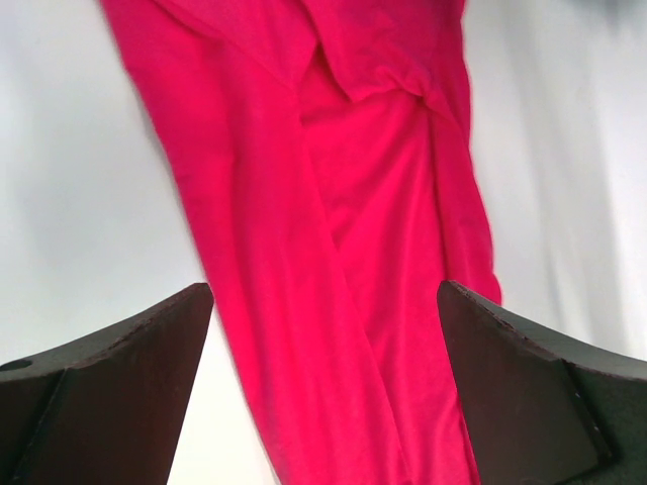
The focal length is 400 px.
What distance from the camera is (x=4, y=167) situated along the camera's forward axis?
211 millimetres

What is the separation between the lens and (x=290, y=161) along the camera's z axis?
0.889ft

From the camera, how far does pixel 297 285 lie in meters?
0.281

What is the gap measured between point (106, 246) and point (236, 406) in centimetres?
13.6

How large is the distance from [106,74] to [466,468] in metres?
0.423

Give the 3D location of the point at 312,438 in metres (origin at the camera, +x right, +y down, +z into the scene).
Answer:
(-0.010, 0.143, 0.292)

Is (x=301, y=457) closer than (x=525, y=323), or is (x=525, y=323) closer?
(x=525, y=323)

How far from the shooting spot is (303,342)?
0.934ft

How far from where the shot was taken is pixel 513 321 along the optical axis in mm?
101

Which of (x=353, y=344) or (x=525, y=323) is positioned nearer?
(x=525, y=323)

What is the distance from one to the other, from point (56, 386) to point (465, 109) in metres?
0.329

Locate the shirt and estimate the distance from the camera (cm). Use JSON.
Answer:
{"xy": [334, 232], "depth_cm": 29.2}

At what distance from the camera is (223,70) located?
249mm

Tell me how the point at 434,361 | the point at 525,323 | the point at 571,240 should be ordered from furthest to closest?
the point at 571,240 → the point at 434,361 → the point at 525,323

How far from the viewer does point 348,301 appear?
29.7 centimetres

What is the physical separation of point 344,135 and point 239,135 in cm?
7.8

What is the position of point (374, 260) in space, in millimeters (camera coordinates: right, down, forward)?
(37, 11, 308)

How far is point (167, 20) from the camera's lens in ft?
0.769
